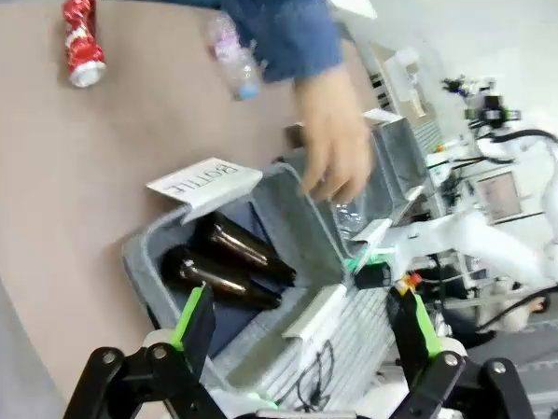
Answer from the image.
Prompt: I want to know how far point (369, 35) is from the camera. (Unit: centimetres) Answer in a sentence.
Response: It's about 305.9 cm away.

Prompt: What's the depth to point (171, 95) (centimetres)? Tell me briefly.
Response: About 50.0 cm.

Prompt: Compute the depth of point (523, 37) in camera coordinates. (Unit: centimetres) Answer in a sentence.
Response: The camera is 217.3 cm from point (523, 37).

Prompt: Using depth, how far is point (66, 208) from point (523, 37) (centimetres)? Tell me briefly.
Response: Roughly 341.6 cm in a straight line.

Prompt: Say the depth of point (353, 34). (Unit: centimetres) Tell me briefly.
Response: Depth: 314.9 cm.

